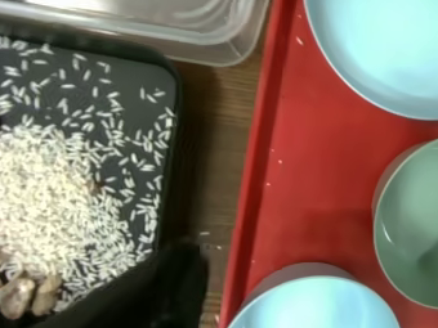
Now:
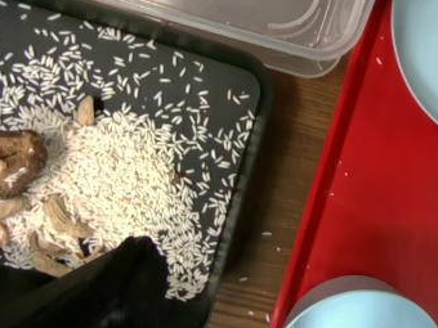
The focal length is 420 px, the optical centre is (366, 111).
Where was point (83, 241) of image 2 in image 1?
out of view
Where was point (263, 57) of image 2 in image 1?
[172, 50]
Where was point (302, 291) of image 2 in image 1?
[249, 286]
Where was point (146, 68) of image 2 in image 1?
[44, 75]
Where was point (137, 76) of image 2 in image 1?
[35, 85]
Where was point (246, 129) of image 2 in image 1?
[166, 127]
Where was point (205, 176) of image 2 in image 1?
[128, 183]
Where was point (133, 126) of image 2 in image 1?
[39, 139]
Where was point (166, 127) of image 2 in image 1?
[77, 136]
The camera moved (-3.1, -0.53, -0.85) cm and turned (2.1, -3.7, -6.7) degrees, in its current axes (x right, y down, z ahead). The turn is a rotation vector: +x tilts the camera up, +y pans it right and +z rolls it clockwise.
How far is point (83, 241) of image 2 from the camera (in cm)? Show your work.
Match in image 1: out of view, so can't triangulate
Depth by eye: about 26.5 cm
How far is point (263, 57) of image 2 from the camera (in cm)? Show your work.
Match in image 1: (172, 50)
Lens distortion: small
With the camera's turn undone = (172, 50) rotated by (-2.1, 3.7, 6.7) degrees = (212, 47)
Disparity in x = 212 - 263 = -51 px
Pixels from centre = 212 - 366 = -154 px
Depth = (focal length * move right - pixels from centre * move ahead) / disparity = (420 * (-3.1) - (-154) * (-0.85)) / (-51) = (-1302 - 130.9) / (-51) = -1432.9 / (-51) = 28.1 cm
